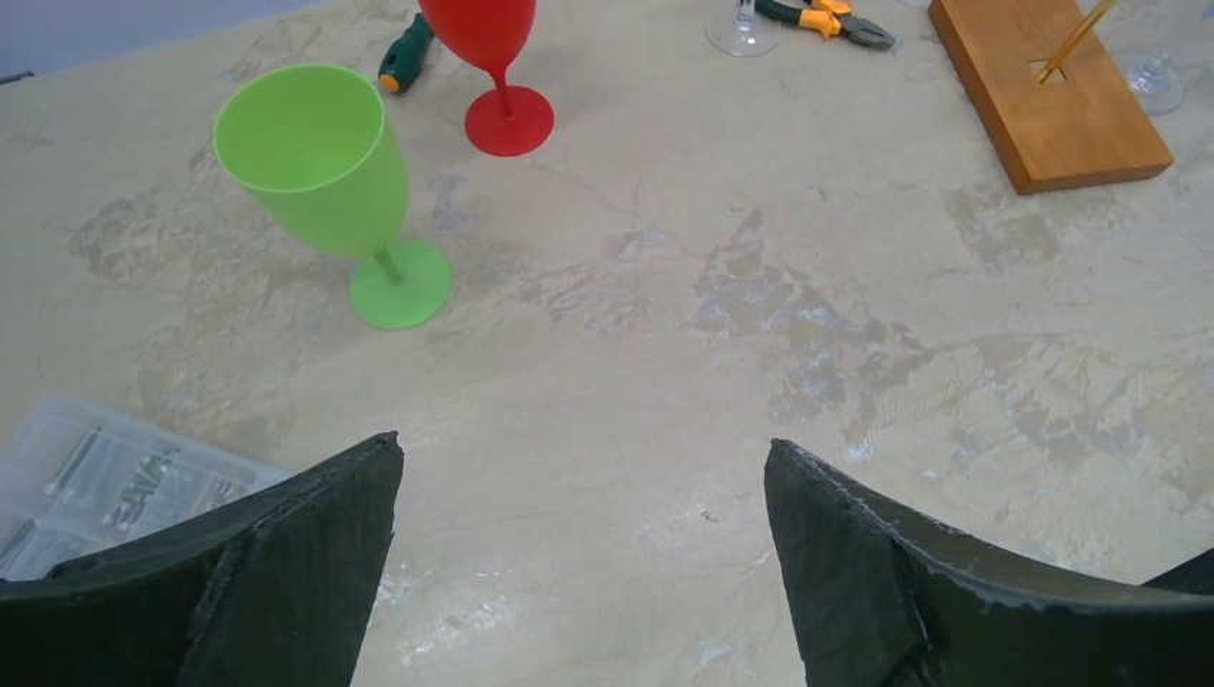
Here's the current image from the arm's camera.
Query: For a two-finger grasp, how wide is the green goblet at (305, 142) (millimeters)? Return JSON.
Result: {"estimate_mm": 71}
Query: Roughly how long would you say the green goblet at (305, 142) is (millimeters)? Return JSON.
Result: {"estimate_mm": 180}
Query: How far back from the lens is the plastic box at (108, 478) (millimeters)? Return JSON.
Result: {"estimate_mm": 388}
